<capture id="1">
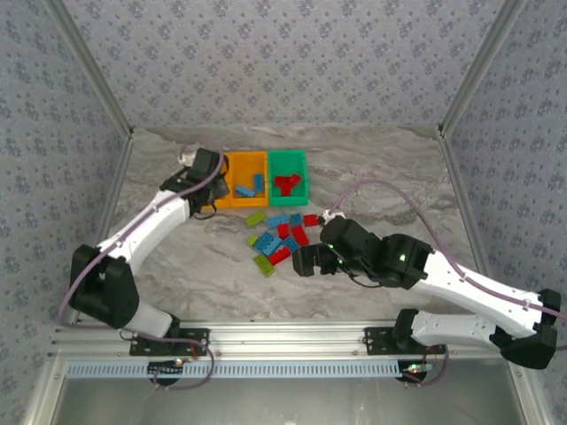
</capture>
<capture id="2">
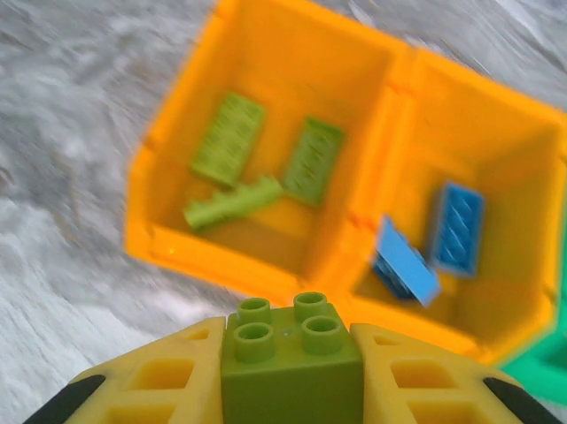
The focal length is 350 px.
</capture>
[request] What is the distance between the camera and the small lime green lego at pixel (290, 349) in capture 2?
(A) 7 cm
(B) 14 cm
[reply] A
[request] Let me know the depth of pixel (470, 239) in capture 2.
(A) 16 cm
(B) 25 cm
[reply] B
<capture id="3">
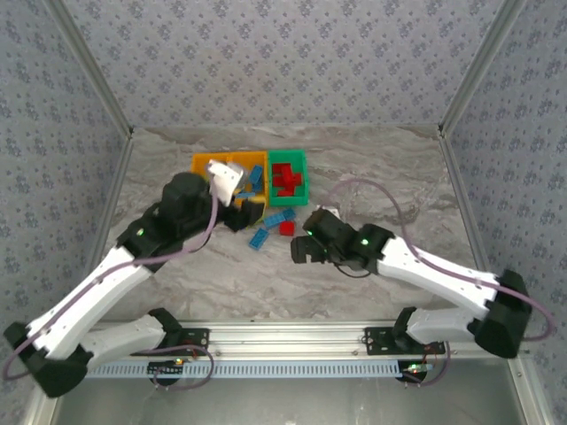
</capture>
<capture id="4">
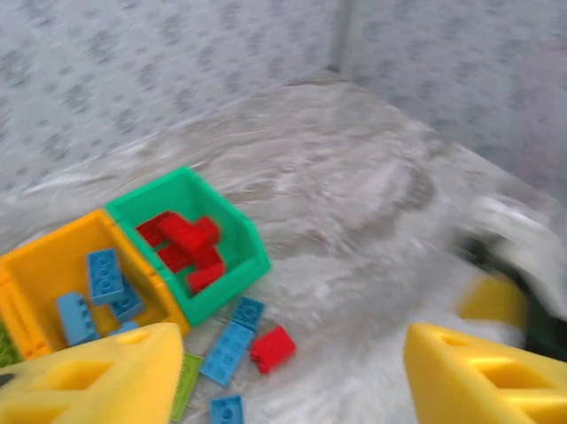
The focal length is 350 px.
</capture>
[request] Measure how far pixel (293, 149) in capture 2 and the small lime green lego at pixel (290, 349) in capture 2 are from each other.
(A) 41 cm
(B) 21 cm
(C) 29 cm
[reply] B
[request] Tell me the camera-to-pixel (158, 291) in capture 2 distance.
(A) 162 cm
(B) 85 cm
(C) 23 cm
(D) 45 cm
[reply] C
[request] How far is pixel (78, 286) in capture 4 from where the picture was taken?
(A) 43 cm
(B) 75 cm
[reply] A
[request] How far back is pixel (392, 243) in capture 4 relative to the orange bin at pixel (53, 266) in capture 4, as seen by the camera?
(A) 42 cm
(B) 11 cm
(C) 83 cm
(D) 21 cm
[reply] B
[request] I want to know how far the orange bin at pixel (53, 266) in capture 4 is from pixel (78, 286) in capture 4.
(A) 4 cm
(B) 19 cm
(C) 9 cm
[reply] A
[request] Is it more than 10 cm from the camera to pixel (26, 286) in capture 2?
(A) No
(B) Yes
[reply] B
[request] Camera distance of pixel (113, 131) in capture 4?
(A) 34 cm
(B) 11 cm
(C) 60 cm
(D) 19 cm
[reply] C
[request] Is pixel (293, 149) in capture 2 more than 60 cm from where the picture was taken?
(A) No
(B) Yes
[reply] A
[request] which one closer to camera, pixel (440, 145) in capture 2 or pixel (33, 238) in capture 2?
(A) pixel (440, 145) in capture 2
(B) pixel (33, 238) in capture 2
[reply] B
